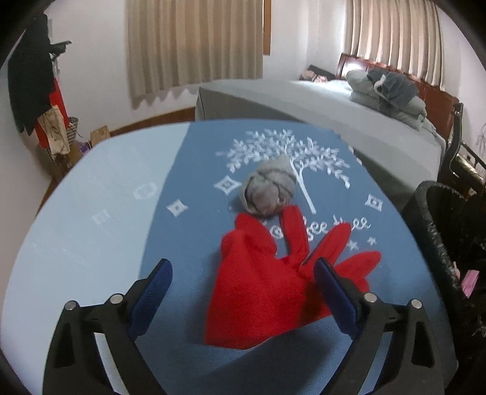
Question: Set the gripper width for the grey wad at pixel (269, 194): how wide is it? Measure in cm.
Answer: 5.7

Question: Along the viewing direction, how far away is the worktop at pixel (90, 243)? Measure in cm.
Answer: 15.1

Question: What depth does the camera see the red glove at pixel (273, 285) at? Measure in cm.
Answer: 9.8

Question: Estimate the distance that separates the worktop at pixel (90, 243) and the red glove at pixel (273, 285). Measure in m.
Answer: 0.192

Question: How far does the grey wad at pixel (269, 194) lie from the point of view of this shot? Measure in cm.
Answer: 16.1

